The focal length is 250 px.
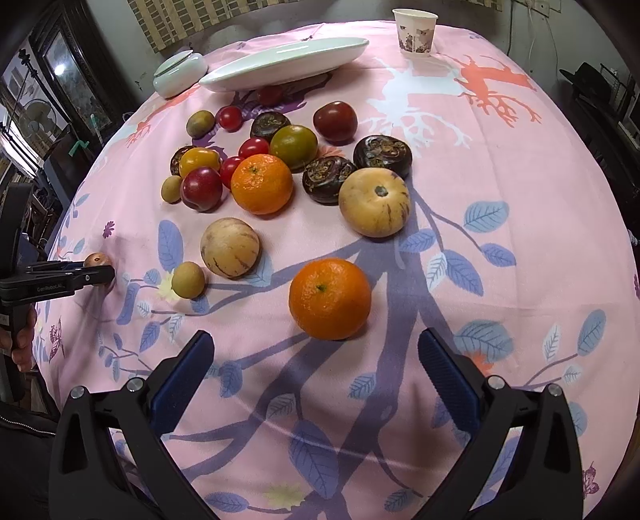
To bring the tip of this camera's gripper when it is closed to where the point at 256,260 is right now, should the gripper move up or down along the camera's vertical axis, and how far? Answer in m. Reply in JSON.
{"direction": "up", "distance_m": 0.037}

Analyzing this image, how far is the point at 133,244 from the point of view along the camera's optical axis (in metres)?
0.216

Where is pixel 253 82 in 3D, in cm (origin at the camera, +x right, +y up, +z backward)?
(-7.5, 21.1, -22.7)

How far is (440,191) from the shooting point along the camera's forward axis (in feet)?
0.543

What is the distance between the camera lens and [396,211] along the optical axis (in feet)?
0.450

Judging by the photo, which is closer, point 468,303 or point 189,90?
point 468,303

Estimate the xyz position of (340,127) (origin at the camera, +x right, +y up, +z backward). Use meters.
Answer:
(0.020, 0.115, -0.187)

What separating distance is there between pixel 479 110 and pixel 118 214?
464 millimetres

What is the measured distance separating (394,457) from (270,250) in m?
0.160

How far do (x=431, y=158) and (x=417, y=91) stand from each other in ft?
0.402

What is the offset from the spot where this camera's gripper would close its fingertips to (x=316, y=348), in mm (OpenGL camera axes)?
(-1, -15, -9)

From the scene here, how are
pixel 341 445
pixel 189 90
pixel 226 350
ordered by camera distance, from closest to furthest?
1. pixel 341 445
2. pixel 226 350
3. pixel 189 90

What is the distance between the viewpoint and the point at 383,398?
0.386 ft

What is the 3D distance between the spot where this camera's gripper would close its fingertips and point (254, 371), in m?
0.050

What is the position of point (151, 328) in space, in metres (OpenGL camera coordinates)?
(-0.128, -0.052, -0.155)

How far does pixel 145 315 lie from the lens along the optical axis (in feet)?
0.524

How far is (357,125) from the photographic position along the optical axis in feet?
0.701

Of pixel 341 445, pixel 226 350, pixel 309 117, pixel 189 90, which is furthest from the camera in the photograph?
pixel 189 90

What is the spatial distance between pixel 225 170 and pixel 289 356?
0.155 meters

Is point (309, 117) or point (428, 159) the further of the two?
point (309, 117)

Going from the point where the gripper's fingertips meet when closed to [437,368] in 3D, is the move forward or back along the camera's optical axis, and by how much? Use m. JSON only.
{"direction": "back", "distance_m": 0.041}

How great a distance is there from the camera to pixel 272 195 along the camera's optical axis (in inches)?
6.50

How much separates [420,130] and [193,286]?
0.771ft

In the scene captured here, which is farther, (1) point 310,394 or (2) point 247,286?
(2) point 247,286

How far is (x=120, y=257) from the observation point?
21.3 centimetres

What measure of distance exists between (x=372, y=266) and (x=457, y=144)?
0.143 meters

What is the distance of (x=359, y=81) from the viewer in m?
0.255
